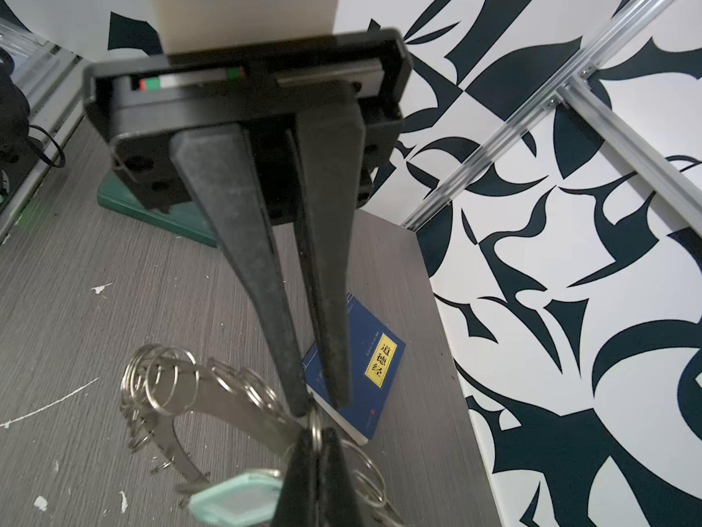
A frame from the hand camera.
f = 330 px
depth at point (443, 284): 0.79 metres
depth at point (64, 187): 0.38 metres
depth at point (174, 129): 0.08 metres
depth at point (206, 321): 0.41 metres
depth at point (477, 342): 0.69 metres
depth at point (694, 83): 0.52 metres
